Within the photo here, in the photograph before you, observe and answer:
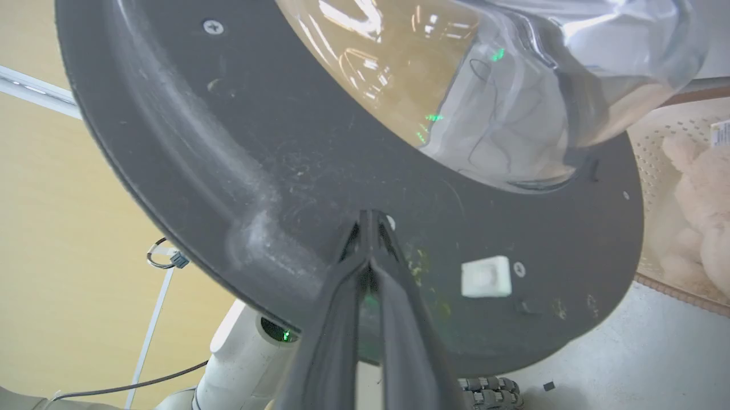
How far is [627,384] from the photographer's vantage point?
0.39m

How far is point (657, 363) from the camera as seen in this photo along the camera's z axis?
0.37 m

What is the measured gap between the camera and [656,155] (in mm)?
397

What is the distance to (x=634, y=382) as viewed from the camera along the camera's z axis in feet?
1.25

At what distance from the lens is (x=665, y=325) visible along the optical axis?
37.3cm

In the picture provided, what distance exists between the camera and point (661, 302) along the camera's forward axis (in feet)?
1.26

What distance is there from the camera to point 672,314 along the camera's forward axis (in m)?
0.37

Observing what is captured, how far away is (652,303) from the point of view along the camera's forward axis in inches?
15.57
